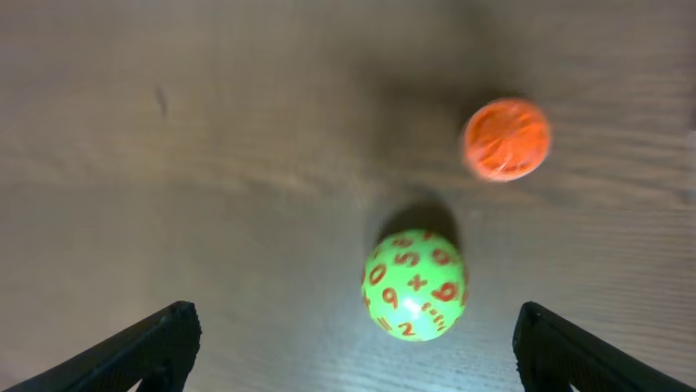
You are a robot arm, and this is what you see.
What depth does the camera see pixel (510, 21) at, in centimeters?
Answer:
Estimated at 25.7 centimeters.
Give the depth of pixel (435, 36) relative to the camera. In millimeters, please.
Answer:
It's about 267 millimeters away.
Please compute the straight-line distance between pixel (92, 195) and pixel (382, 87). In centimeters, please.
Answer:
27.7 centimeters
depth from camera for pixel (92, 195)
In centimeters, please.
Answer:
Maybe 32.0 centimeters.
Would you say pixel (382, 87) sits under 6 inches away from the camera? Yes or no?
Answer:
no
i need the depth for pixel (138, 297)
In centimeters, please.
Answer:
Looks like 30.1 centimeters.
